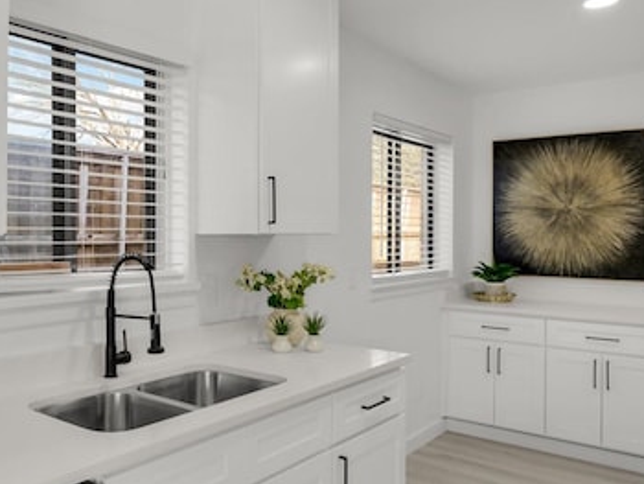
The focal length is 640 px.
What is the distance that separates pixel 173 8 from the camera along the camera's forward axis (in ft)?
7.85

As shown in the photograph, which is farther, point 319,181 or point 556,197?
point 556,197

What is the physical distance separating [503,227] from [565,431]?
1.51 meters

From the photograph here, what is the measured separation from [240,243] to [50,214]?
0.92 m

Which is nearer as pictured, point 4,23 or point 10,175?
point 4,23

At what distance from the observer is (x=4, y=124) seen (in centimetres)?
148

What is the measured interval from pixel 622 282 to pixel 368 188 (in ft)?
6.76

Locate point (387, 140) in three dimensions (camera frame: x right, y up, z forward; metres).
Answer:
(0.40, 0.64, 4.13)

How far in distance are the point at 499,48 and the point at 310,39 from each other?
1.72m

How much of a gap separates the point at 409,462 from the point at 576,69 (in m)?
2.75

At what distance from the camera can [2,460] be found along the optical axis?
126 cm

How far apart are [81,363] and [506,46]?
3.06 meters

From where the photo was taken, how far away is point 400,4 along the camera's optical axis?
10.3ft

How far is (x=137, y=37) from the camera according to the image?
2218 mm

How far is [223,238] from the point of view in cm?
264

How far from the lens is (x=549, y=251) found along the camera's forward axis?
16.0ft

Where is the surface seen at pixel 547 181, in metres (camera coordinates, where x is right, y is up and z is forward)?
(1.58, 0.44, 4.85)

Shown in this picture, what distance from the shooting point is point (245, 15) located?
2363 millimetres

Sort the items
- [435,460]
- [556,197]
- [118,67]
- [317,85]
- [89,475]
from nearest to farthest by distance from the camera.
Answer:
1. [89,475]
2. [118,67]
3. [317,85]
4. [435,460]
5. [556,197]

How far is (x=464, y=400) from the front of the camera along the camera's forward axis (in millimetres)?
4579

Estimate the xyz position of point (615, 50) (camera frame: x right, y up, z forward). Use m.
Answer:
(1.70, 1.13, 4.04)

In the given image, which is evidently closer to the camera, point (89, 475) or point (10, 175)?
point (89, 475)

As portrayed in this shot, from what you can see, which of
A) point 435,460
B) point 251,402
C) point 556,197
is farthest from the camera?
point 556,197
